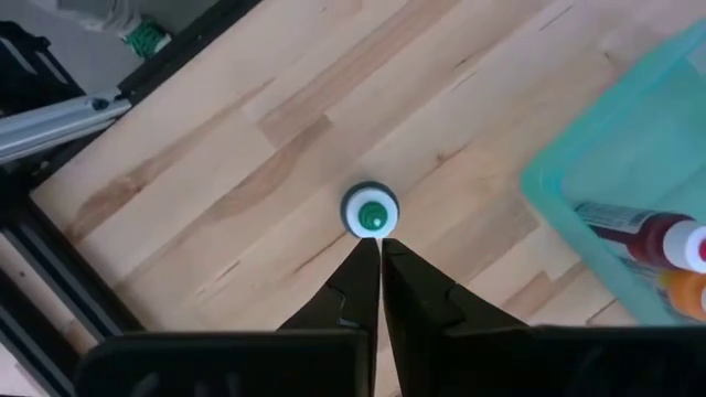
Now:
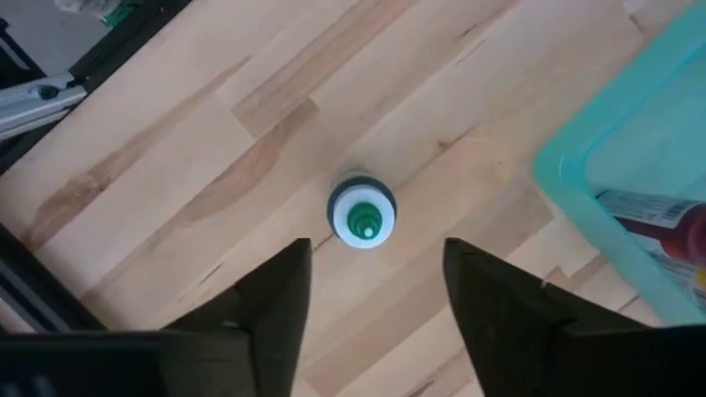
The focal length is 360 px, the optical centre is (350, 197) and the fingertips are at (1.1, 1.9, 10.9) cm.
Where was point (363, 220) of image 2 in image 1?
[372, 214]
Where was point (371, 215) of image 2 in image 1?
[378, 211]
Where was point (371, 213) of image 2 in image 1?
[378, 210]
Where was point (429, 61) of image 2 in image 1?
[430, 85]
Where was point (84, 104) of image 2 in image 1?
[127, 115]
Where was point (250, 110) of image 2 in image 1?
[272, 125]
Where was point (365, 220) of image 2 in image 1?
[374, 214]
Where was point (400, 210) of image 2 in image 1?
[402, 214]
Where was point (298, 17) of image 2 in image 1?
[317, 46]
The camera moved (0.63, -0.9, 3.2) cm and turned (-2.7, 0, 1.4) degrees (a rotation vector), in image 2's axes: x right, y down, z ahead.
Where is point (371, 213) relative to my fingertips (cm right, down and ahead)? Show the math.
In image 1: (378, 210)
Lens distortion: small
With the camera's turn undone = (378, 210) rotated by (2.7, 0, -1.4) degrees = (378, 192)
Disparity in y = 192 - 213 = -21 px
Pixels from centre = 192 - 197 = -5 px
Depth = (focal length * move down - pixels from centre * move ahead) / disparity = (360 * (-0.9) - (-5) * 3.2) / (-21) = (-324 - (-16)) / (-21) = -308 / (-21) = 14.7 cm
Right of the camera = (x - centre x) * depth / focal length = (371 - 350) * 14.7 / 360 = 0.9 cm
Down from the camera = (y - centre y) * depth / focal length = (213 - 197) * 14.7 / 360 = 0.7 cm
Offset = (right, down, depth) - fingertips = (0.9, 0.7, 14.7) - (1.1, 1.9, 10.9) = (-0.2, -1.2, 3.8) cm
Between the fingers? no
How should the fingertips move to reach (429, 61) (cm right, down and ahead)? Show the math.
In image 1: (430, 85)
Lens distortion: small
With the camera's turn undone = (430, 85) rotated by (2.7, 0, -1.4) degrees = (428, 64)
Disparity in y = 64 - 61 = 3 px, too small to triangulate
Depth ≈ 24.3 cm
Right of the camera = (x - centre x) * depth / focal length = (429 - 350) * 24.3 / 360 = 5.3 cm
Down from the camera = (y - centre y) * depth / focal length = (61 - 197) * 24.3 / 360 = -9.2 cm
Offset = (right, down, depth) - fingertips = (5.3, -9.2, 24.3) - (1.1, 1.9, 10.9) = (4.2, -11.1, 13.4) cm
Between the fingers? no
